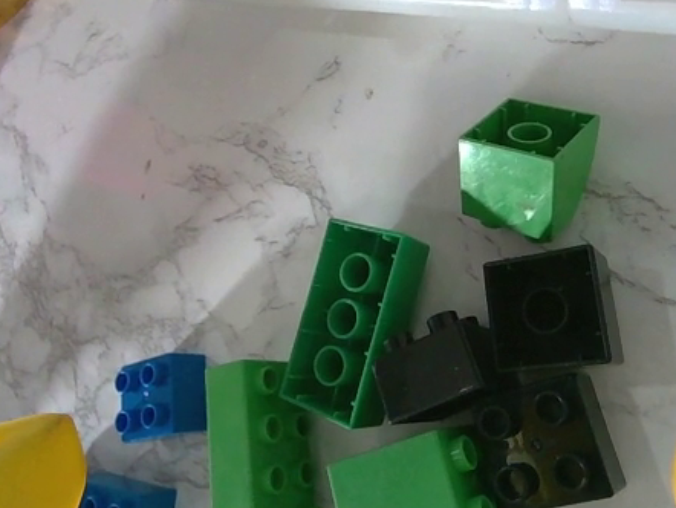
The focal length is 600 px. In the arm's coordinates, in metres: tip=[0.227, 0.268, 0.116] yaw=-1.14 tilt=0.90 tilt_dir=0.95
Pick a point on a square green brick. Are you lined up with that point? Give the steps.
Square green brick: pixel (413, 507)
Where the gripper would land if it went straight down: (543, 435)
Gap right in the picture ≈ -0.034 m
Gap up in the picture ≈ -0.019 m
Picture right, in the arm's axes = (cos(yaw), sin(yaw)) = (cos(-1.14), sin(-1.14)) = (0.418, -0.909)
Picture up, in the arm's axes = (-sin(yaw), cos(yaw)) = (0.909, 0.418)
Move = gap right × picture right + gap up × picture up = -0.034 × (0.418, -0.909) + (-0.019) × (0.909, 0.418) = (-0.031, 0.023) m
Goal = tip + move = (0.227, 0.268) + (-0.031, 0.023) = (0.196, 0.291) m
Distance to move = √((-0.031)² + 0.023²) = 0.039 m
Lined up (within 0.02 m)? 0.039 ≥ 0.02, so no
